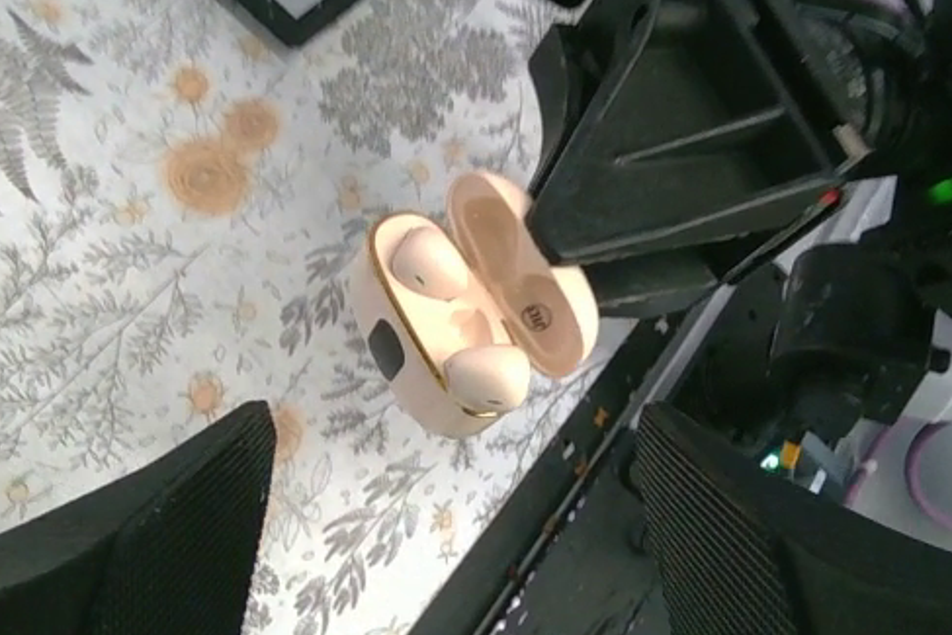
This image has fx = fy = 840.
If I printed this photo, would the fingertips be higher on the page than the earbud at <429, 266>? no
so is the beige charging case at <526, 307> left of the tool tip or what no
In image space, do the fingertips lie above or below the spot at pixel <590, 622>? above
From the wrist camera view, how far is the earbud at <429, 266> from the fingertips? 49 mm
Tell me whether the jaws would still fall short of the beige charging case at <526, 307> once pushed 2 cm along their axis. yes
